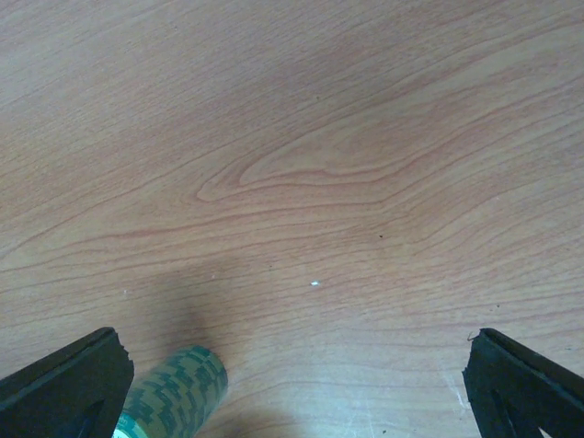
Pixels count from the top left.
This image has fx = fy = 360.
> Work out how far pixel [269, 307] is from pixel [72, 306]. In m, please. Roughly is fine. Number only.
0.13
> how much deeper in the frame is pixel [72, 306] than pixel [269, 307]
In m, please. Roughly is fine. Number only.
0.03
> Work out which of pixel [472, 398] and pixel [542, 409] is closer to the camera.
pixel [542, 409]
> Guess how far pixel [394, 379] is from the lens. In m, please. Roughly is fine. Number only.
0.18
> Depth reading at pixel [0, 168] in m? Roughly is fine. Number only.
0.24
